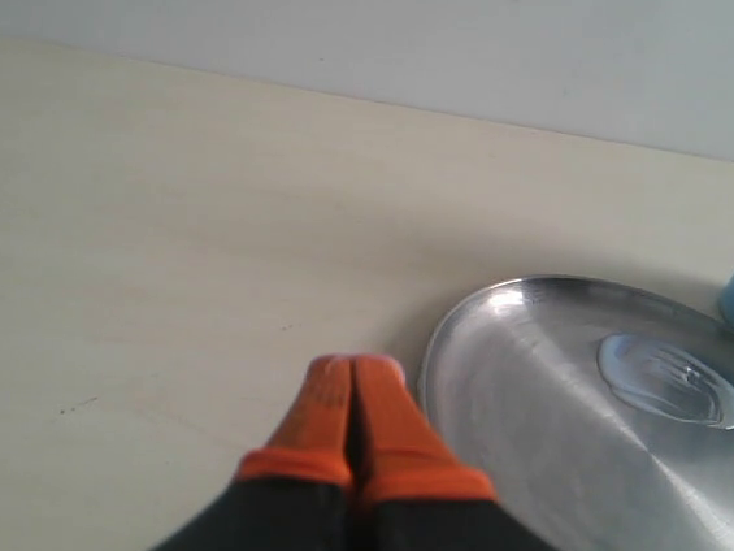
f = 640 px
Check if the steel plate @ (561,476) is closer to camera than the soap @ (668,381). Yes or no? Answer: yes
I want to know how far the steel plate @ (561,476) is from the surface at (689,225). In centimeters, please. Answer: 33.1 centimeters
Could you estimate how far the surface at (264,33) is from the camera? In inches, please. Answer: 24.0 inches
